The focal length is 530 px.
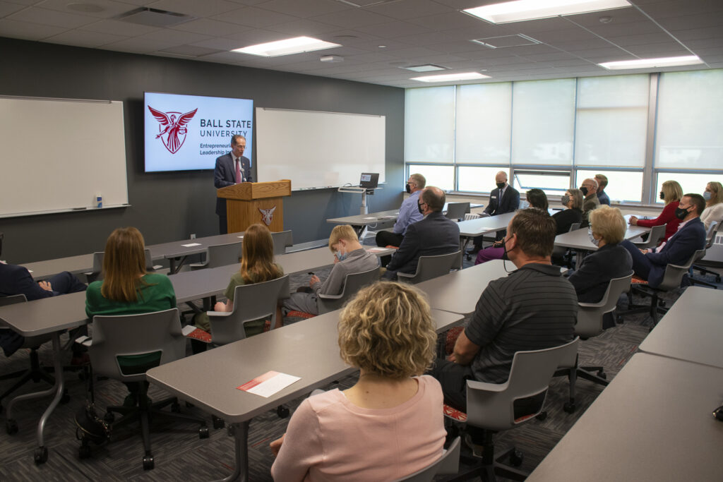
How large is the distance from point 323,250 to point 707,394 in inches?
138

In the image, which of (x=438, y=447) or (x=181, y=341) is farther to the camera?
(x=181, y=341)

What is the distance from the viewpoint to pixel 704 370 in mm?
2225

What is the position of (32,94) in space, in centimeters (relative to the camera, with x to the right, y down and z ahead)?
(-367, -164, 598)

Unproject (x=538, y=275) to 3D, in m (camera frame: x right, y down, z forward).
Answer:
(0.77, 0.15, 2.32)

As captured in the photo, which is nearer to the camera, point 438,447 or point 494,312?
point 438,447

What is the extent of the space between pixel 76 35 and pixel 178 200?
8.38 feet

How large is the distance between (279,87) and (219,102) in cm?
131

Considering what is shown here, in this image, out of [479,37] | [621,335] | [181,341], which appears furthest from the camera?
[479,37]

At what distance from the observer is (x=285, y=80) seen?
29.3 feet

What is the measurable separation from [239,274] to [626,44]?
556cm

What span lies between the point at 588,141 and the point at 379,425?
942 cm

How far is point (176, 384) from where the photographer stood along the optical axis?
2.09m

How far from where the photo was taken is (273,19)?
515cm

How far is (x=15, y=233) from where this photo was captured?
6.02 meters

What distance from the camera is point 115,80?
673 cm

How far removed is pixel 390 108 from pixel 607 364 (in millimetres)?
8062

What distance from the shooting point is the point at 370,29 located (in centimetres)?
560

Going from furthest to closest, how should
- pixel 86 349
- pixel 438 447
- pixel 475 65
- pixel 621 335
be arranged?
pixel 475 65 → pixel 621 335 → pixel 86 349 → pixel 438 447

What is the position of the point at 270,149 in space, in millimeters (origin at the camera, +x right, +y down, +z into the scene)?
(-1492, -1509, 8797)

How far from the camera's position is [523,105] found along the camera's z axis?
33.2 feet

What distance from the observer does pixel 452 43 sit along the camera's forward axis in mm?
6398

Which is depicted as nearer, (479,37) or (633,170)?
(479,37)
